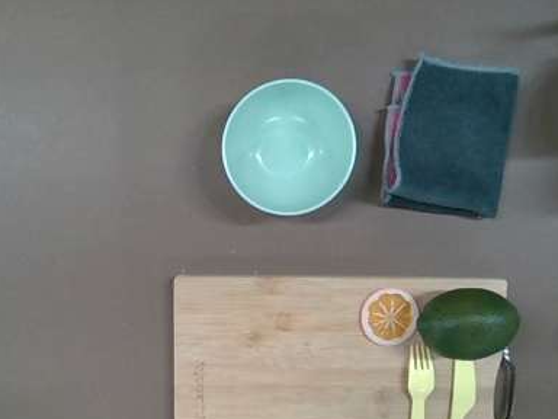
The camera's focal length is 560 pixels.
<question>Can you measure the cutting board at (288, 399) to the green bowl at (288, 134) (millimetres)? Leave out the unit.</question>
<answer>263</answer>
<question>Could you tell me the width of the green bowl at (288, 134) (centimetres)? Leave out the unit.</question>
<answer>12.0</answer>
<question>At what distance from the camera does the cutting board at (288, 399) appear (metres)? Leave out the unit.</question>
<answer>0.574</answer>
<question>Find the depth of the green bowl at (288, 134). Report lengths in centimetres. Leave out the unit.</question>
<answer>53.7</answer>
